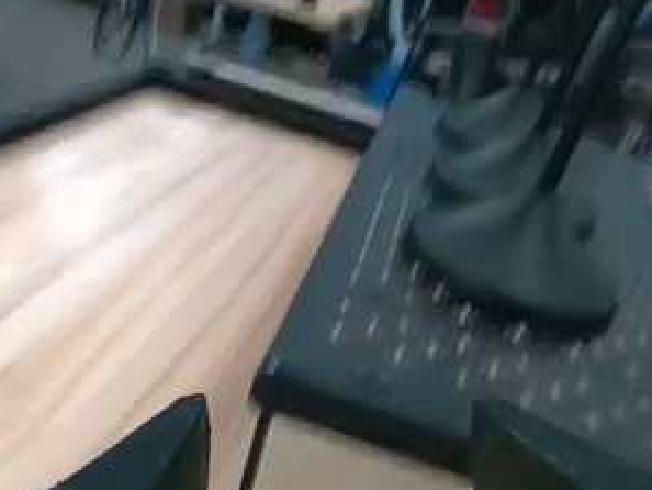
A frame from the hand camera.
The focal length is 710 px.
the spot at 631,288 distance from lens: 24.5 centimeters.
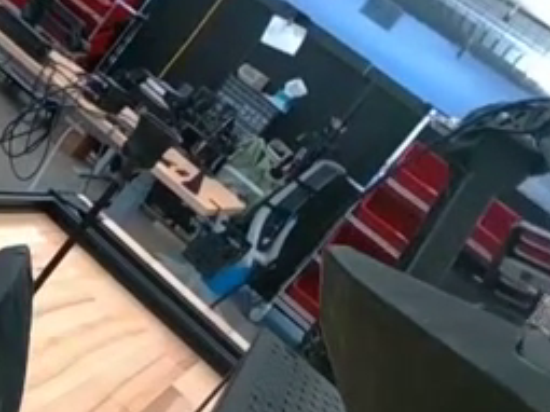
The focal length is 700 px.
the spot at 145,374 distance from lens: 63.7 centimeters.
